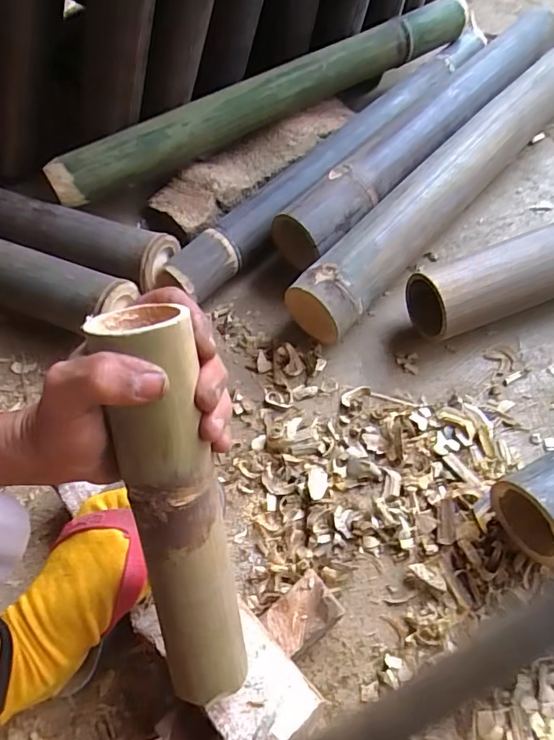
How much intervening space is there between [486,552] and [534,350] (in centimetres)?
23.4

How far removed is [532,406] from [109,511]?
1.379ft

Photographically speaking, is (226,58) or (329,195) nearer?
(329,195)

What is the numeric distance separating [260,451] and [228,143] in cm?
44.4

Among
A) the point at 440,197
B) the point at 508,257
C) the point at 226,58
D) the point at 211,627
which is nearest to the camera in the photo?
the point at 211,627

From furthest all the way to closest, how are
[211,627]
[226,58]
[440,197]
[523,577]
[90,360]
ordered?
1. [226,58]
2. [440,197]
3. [523,577]
4. [211,627]
5. [90,360]

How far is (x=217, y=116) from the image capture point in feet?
2.10

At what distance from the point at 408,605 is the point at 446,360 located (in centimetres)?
25.7

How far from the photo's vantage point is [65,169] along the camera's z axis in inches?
24.16

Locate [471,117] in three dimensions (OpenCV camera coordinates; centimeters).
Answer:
(24.6, -31.8, 63.4)

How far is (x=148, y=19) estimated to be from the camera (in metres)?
0.65

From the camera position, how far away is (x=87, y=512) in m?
0.39

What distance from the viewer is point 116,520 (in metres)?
0.37

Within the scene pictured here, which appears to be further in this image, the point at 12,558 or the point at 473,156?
the point at 473,156

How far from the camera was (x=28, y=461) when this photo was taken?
253 millimetres

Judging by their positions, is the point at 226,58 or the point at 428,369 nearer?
the point at 428,369

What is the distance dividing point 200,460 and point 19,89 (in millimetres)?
1035

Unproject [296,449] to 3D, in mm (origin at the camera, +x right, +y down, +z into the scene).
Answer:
(20, 82, 500)

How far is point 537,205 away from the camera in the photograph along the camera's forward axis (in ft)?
2.06

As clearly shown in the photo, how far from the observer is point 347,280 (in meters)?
0.51

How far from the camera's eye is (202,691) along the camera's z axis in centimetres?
30.6

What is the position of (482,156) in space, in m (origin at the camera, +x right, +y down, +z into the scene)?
(0.241, -0.249, 0.585)

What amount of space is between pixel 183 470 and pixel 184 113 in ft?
1.79
